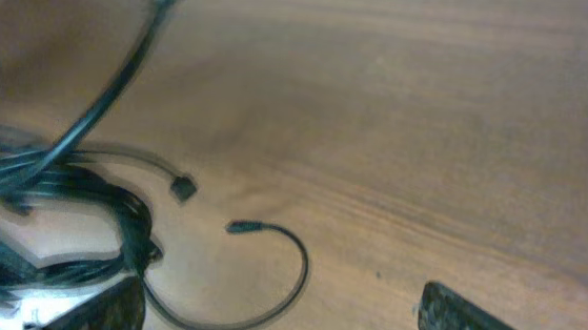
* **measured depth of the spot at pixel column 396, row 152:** 423 mm.
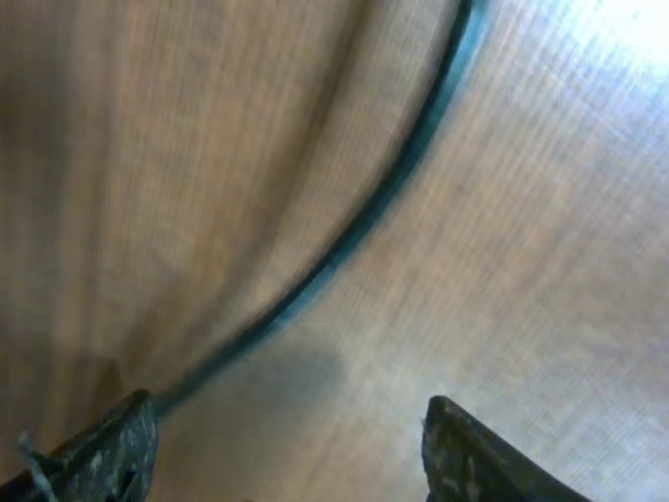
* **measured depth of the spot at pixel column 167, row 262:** 103 mm.
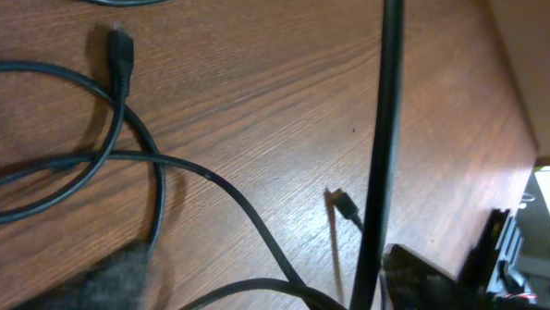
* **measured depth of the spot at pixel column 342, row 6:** 330 mm.
